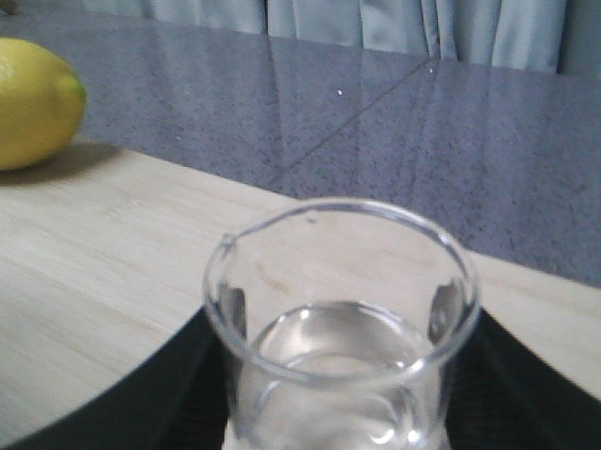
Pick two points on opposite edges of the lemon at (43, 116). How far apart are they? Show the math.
Physical size ≈ 5.7 cm
Edges: (43, 47), (43, 160)
Size in the image = 160 − 47 = 113 px
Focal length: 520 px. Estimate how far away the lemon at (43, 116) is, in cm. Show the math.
Depth = focal length × physical size ÷ size in the image = 520 × 5.7 ÷ 113 = 26.2 cm
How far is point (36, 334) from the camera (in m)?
0.177
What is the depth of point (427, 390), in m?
0.092
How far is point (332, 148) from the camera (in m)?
0.348
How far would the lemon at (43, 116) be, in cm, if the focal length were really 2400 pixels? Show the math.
Depth = focal length × physical size ÷ size in the image = 2400 × 5.7 ÷ 113 = 121.1 cm
